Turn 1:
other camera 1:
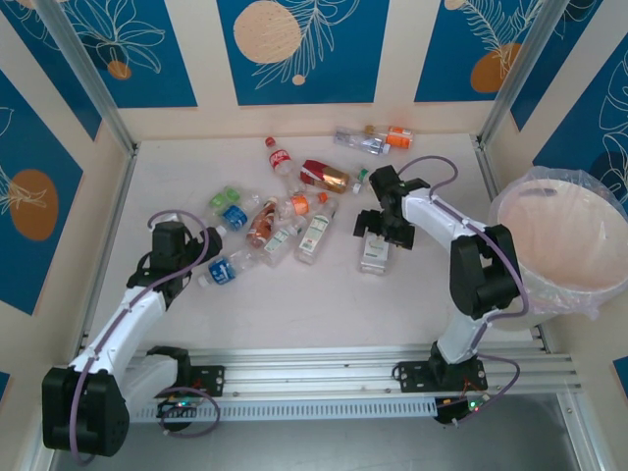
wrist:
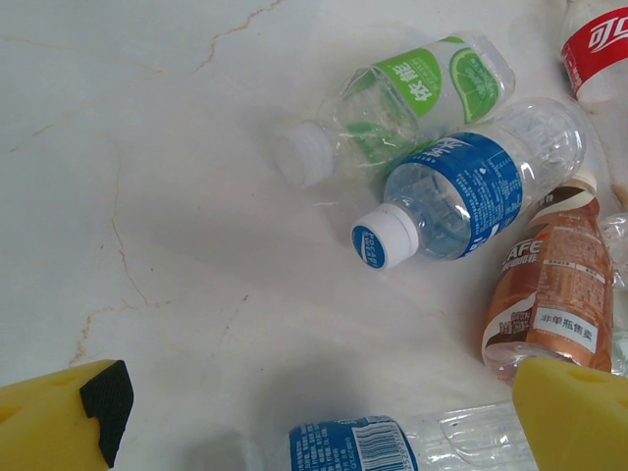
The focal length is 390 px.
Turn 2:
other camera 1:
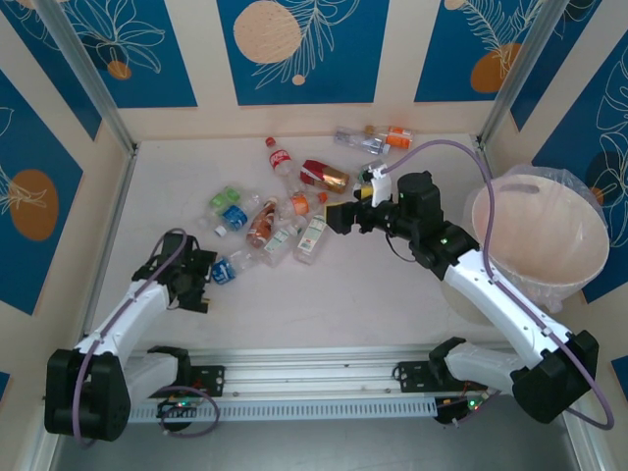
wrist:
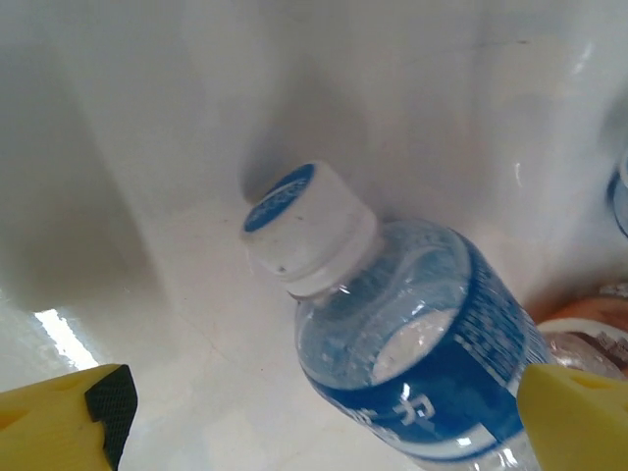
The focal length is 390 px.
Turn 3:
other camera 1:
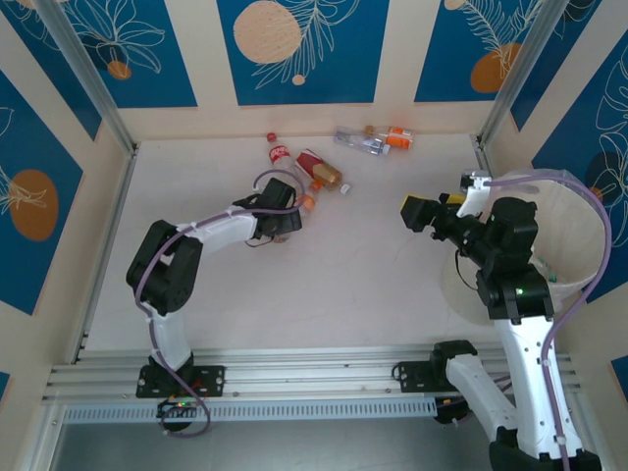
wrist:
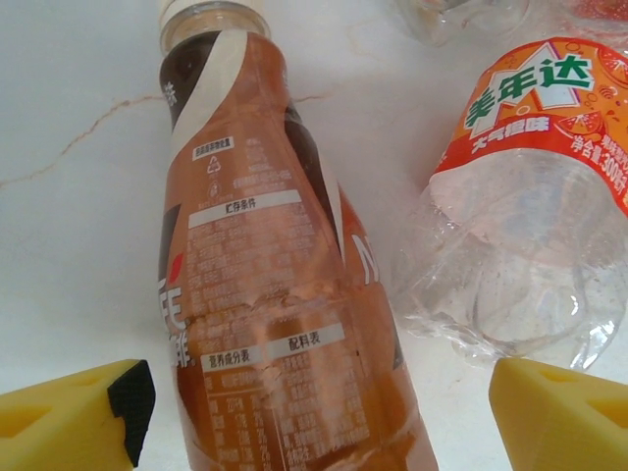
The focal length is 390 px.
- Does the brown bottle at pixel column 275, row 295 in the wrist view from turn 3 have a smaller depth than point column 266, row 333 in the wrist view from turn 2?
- yes
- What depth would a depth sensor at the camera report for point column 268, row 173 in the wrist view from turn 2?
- 10.6 cm
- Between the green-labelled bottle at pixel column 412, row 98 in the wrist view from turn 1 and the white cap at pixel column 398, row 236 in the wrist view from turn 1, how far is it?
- 7.6 cm
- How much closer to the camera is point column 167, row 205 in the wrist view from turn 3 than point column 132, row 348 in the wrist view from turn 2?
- 2.3 cm
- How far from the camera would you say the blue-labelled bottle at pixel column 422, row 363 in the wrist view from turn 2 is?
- 9.0 cm
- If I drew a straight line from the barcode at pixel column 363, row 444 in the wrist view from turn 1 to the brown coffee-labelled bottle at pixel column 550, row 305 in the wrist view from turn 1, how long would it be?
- 11.6 cm
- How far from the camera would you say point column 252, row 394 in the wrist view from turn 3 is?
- 7.4 cm
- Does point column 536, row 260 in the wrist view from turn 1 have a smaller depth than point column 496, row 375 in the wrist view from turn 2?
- no
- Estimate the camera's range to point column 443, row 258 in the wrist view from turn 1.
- 21.3 cm
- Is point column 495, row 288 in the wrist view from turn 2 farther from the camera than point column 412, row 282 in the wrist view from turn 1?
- no
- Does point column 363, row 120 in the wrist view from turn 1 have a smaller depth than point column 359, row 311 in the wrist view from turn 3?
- no
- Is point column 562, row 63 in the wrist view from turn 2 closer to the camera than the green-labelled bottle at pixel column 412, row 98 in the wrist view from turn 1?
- yes
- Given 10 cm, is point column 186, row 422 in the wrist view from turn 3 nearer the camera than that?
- yes
